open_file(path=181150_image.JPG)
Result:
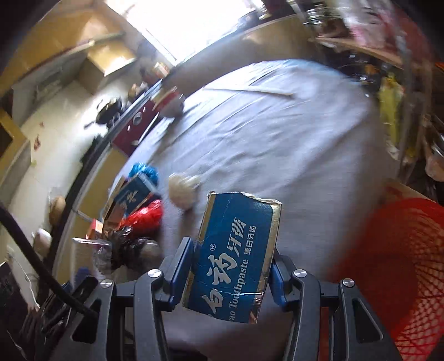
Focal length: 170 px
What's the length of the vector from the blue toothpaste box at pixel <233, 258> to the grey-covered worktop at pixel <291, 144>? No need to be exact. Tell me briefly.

Around 16 cm.

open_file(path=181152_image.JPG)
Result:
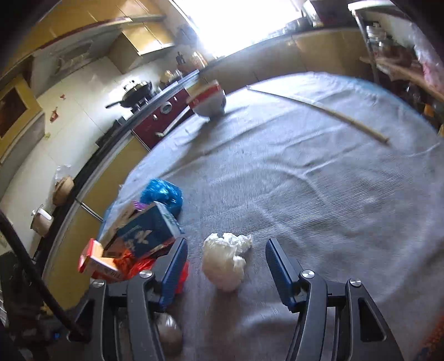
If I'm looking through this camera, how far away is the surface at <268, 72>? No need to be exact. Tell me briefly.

It's roughly 108 cm from the lens.

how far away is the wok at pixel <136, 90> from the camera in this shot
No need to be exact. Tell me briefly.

93 cm or so.

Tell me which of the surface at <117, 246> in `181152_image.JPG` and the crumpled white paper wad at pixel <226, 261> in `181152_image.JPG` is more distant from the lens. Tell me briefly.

The surface at <117, 246> in `181152_image.JPG` is further away.

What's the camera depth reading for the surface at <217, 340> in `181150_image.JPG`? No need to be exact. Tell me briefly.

Maybe 12 cm.

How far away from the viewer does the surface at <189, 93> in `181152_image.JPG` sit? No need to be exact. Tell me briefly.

It's 108 cm away.

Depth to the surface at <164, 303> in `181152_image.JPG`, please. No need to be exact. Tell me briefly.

The surface at <164, 303> in `181152_image.JPG` sits about 7 cm away.

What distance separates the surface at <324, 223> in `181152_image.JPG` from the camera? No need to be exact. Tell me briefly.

Somewhere near 14 cm.

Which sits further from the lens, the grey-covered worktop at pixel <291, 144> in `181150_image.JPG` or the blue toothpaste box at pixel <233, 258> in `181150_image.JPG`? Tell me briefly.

The grey-covered worktop is farther.

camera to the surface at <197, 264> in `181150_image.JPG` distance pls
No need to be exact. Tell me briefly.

10 cm, roughly.

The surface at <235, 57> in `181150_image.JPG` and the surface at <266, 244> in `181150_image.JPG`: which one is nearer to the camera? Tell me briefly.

The surface at <266, 244> in `181150_image.JPG` is nearer the lens.

